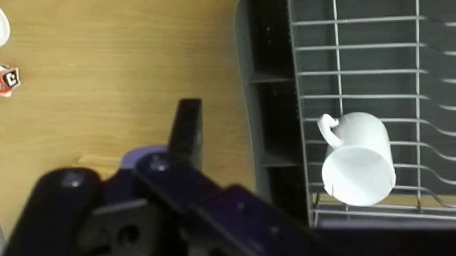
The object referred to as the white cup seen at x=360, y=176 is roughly 10.0 cm long.
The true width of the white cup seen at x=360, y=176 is 6.7 cm.
